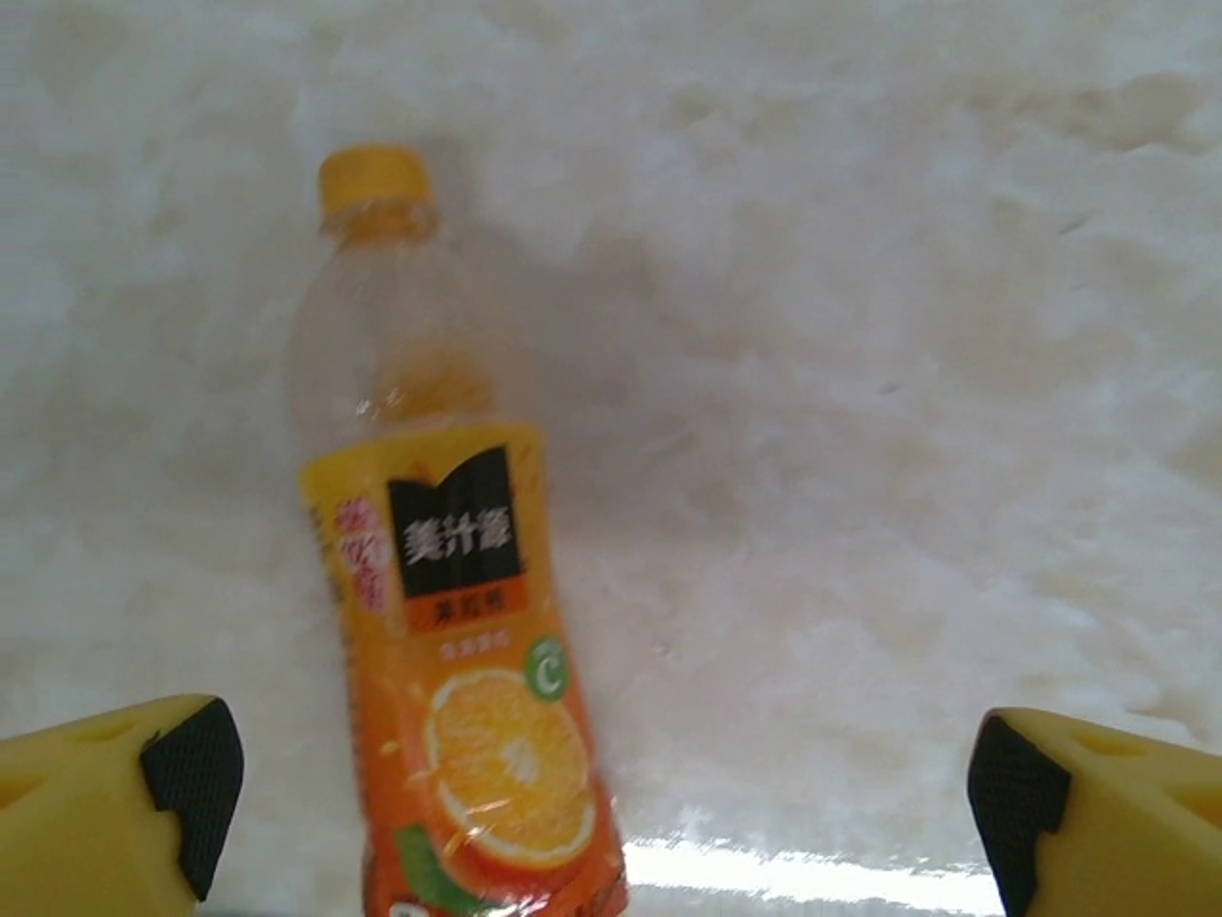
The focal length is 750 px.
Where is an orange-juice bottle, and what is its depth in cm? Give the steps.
Position in the image: (485, 803)
Edges: (323, 555), (546, 521)
Apparent size = sqrt((546 - 323)^2 + (555 - 521)^2) = 226 px
True size: about 5.3 cm
Distance = focal length * true size / apparent size = 750 * 5.3 / 226 = 17.6 cm
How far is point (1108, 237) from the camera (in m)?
0.240
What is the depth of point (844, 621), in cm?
22.6
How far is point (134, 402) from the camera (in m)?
0.229
